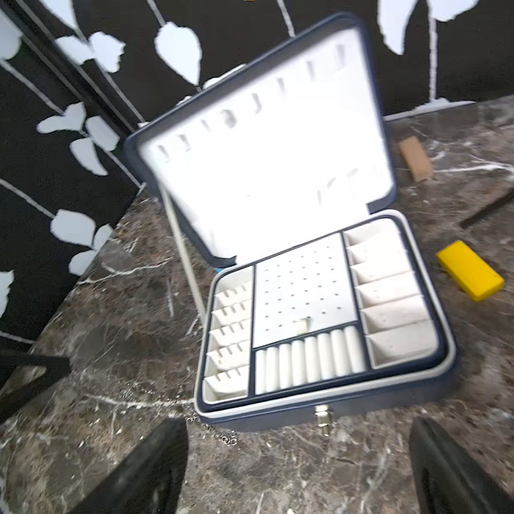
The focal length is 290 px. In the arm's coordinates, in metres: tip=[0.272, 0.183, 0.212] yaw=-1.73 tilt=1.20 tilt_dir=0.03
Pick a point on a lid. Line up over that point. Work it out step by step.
Lid: at (268, 156)
Going straight down, the gripper lands at: (396, 484)
Gap right in the picture ≈ -0.047 m
Gap up in the picture ≈ 0.235 m
Picture right, in the arm's axes = (cos(yaw), sin(yaw)) = (cos(-1.73), sin(-1.73)) = (-0.159, -0.987)
Picture up, in the arm's axes = (-sin(yaw), cos(yaw)) = (0.987, -0.159)
Move = gap right × picture right + gap up × picture up = -0.047 × (-0.159, -0.987) + 0.235 × (0.987, -0.159) = (0.239, 0.009) m
Target = tip + move = (0.272, 0.183) + (0.239, 0.009) = (0.511, 0.192) m
Distance to move = √(0.239² + 0.009²) = 0.239 m
Already lined up (within 0.02 m)? 0.239 ≥ 0.02, so no
